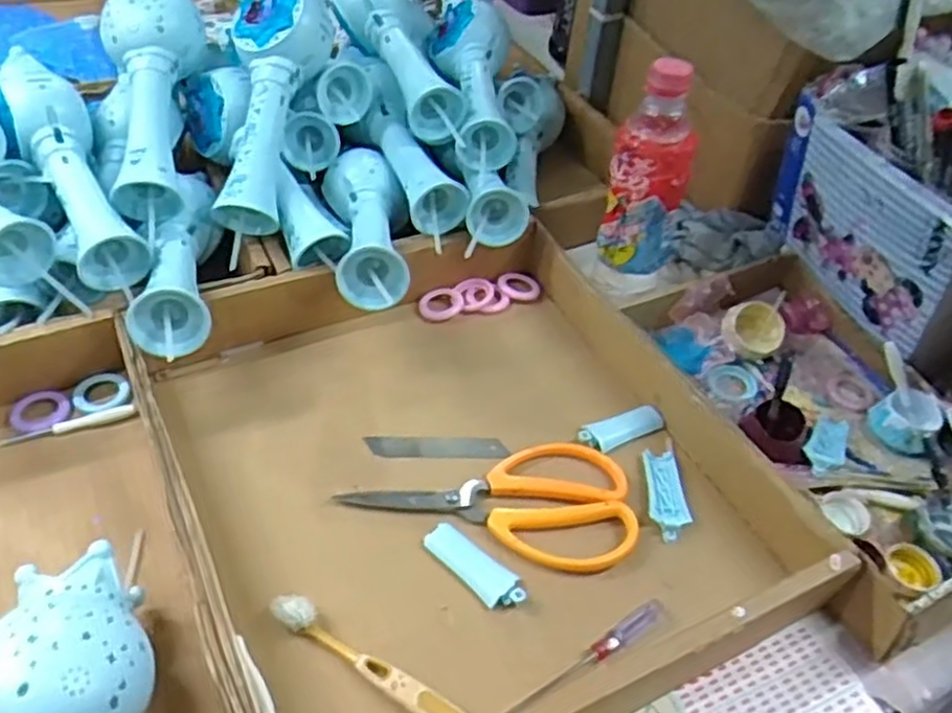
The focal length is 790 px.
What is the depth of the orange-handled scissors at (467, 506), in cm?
51.9
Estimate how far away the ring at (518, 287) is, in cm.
68.8
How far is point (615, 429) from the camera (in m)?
0.57
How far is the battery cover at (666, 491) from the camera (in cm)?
54.0
